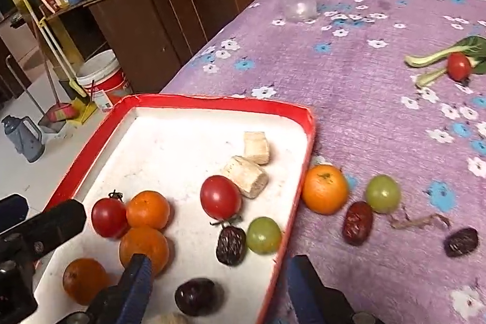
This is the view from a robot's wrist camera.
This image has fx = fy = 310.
### To wedge a folded napkin into the gap between the reddish-brown date at x=357, y=223 and the rounder dark purple fruit at x=198, y=296, which side of the rounder dark purple fruit at x=198, y=296 should it go against, from the camera's view: right or left?
Right

### Project the centers of the red tomato at x=459, y=66 and the reddish-brown date at x=357, y=223 onto the image's horizontal axis. Which end of the resulting interval, left or right, comes from the red tomato at x=459, y=66?
Right

### If you convert top-origin pixel y to y-up coordinates using y' = height - y, which has the larger y', the red tomato at x=459, y=66 or the reddish-brown date at x=357, y=223?
The red tomato

### To carry the wrinkled dark date at x=230, y=245 over to the red tomato at x=459, y=66, should the arm head toward the right side of the frame?
Yes

